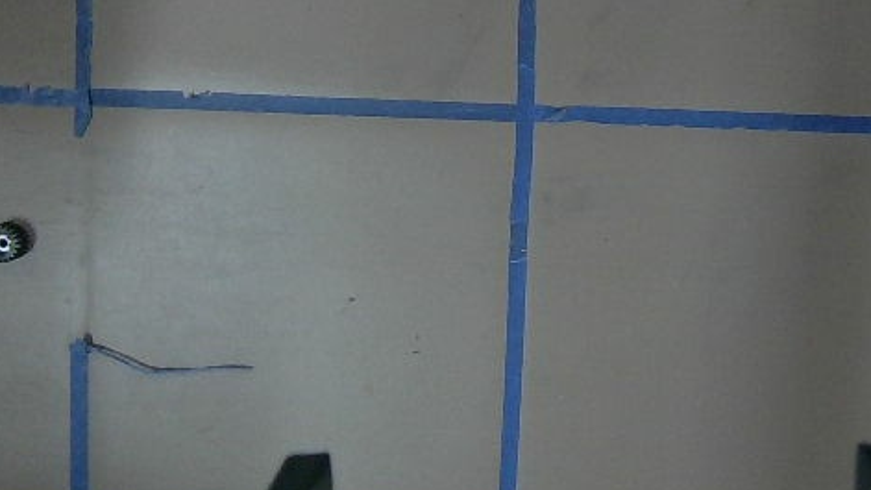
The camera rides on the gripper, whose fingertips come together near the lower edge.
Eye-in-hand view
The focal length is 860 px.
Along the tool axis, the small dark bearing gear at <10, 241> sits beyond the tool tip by 0.31 metres.
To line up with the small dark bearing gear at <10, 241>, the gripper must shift left.
